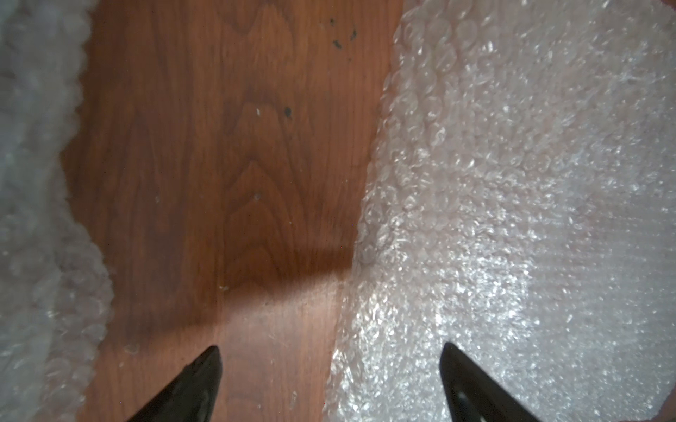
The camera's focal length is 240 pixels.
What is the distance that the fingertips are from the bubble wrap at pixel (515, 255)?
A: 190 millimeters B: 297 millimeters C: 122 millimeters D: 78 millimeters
C
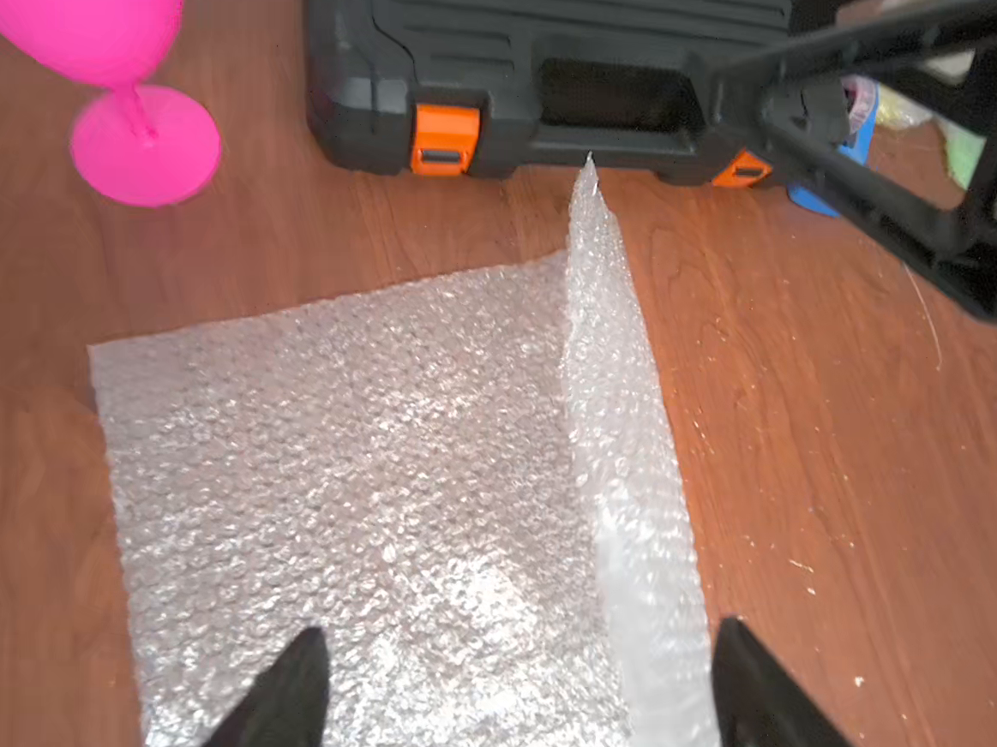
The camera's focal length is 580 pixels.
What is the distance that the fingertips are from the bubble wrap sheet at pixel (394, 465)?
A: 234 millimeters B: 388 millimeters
A
